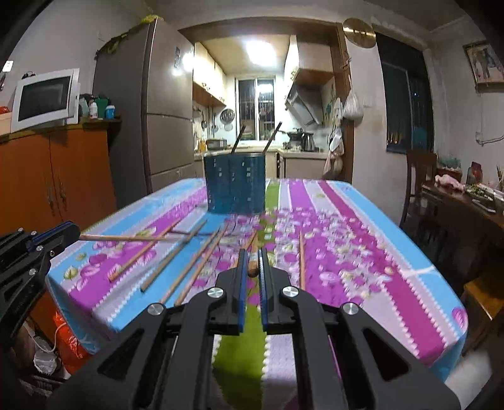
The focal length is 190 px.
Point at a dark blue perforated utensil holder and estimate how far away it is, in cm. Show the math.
Location: (234, 183)
Opposite edges: (234, 152), (235, 213)
Size in pixels = √((235 - 234)² + (213 - 152)²) = 61 px
Actual size ≈ 14.4 cm
Distance = focal length · actual size / size in pixels = 190 · 14.4 / 61 = 44.9 cm
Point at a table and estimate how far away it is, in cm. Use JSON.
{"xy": [393, 252], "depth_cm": 27.3}
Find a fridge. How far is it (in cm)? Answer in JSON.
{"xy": [164, 110], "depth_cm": 98.8}
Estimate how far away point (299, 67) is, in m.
1.47
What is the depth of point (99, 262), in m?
0.26
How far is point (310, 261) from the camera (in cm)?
27.9
